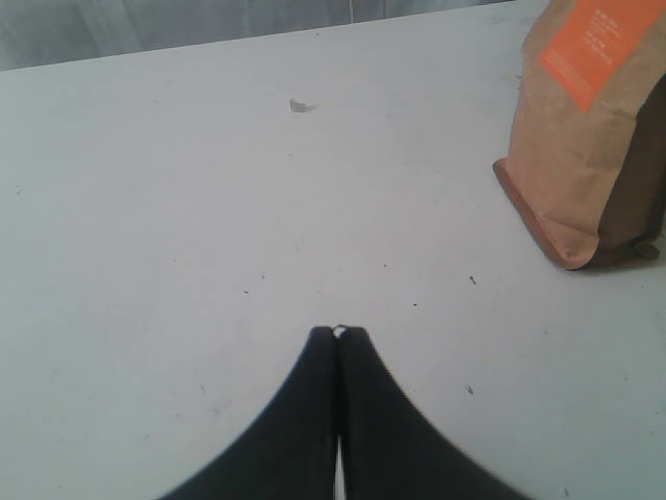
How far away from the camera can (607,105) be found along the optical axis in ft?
0.857

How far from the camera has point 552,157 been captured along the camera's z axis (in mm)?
308

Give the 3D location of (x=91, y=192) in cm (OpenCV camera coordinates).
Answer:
(-20.5, -3.0, 43.9)

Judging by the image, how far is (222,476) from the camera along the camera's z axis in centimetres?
6.3

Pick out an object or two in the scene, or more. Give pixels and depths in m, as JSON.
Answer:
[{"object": "brown pouch", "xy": [593, 126], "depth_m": 0.270}]

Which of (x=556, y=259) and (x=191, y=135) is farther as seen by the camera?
(x=191, y=135)

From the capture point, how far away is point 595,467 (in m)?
0.231

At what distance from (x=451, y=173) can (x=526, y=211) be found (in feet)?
0.247

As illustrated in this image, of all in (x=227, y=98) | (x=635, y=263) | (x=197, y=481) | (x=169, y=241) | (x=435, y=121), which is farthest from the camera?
(x=227, y=98)

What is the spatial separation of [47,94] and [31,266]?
1.039 ft

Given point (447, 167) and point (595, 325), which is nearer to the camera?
point (595, 325)

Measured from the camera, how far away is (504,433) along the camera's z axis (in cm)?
24.6

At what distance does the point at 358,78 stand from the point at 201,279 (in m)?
0.310

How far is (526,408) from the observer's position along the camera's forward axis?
0.254 m

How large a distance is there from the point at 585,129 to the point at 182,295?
0.259m

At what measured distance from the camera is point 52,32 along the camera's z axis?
0.697 m

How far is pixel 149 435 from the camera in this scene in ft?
0.871

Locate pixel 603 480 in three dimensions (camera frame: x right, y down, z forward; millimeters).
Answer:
(119, 111, 226)
